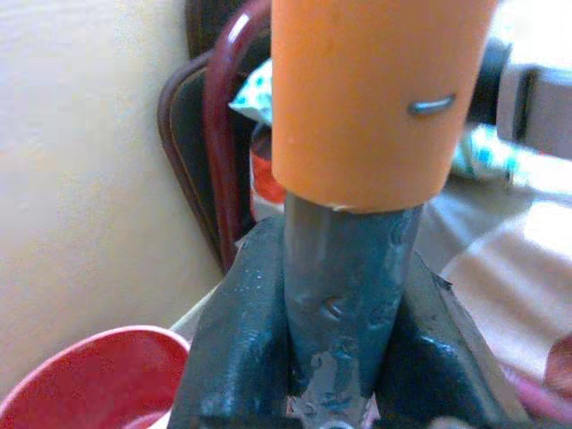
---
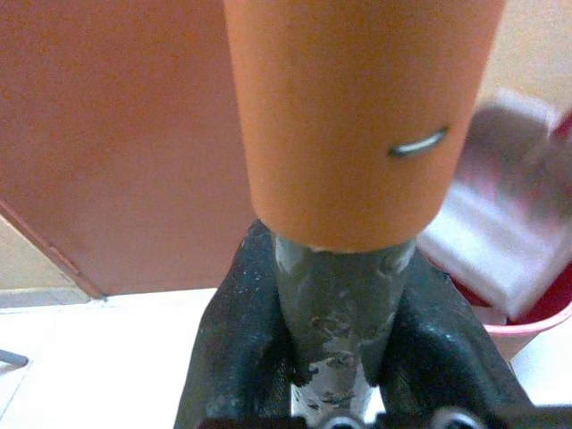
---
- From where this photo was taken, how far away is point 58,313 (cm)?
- Close to 100.2 centimeters.
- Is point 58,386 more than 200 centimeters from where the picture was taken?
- No.
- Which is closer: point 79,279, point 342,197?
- It looks like point 342,197 is nearer.
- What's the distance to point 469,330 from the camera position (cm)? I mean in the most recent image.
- Estimated at 5.8 centimeters.
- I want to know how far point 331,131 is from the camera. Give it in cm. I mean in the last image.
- Maybe 4.5 centimeters.
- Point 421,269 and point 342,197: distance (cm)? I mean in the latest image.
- It comes to 2.8 centimeters.
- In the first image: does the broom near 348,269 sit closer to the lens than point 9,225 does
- Yes.
